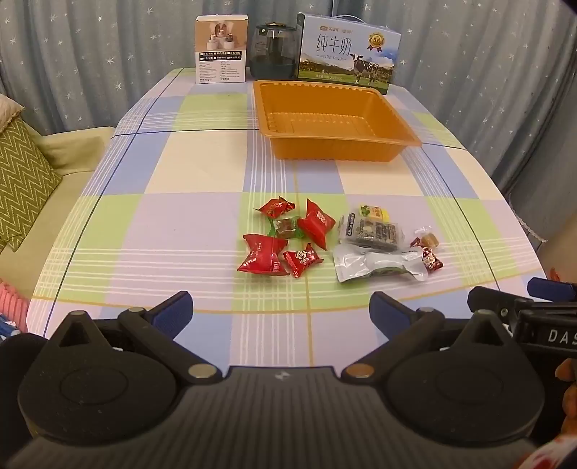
**How far does point (104, 306) lie from the point of view of this shot?
A) 58.5 inches
B) 31.9 inches
C) 9.4 inches
D) 17.3 inches**
C)

**How far is point (410, 255) from me, looking through this camera?
A) 4.7 inches
B) 7.4 inches
C) 11.6 inches
D) 18.2 inches**
C)

**Estimate how far from the lens point (289, 218) is.
A) 22.8 inches
B) 13.7 inches
C) 63.2 inches
D) 38.0 inches**
B)

**Estimate the camera's range to point (197, 367).
A) 0.7 inches
B) 1.3 inches
C) 0.4 inches
D) 2.4 inches**
D)

**Give me the direct distance from point (249, 82) to point (410, 255).
A) 23.4 inches
B) 12.5 inches**
A)

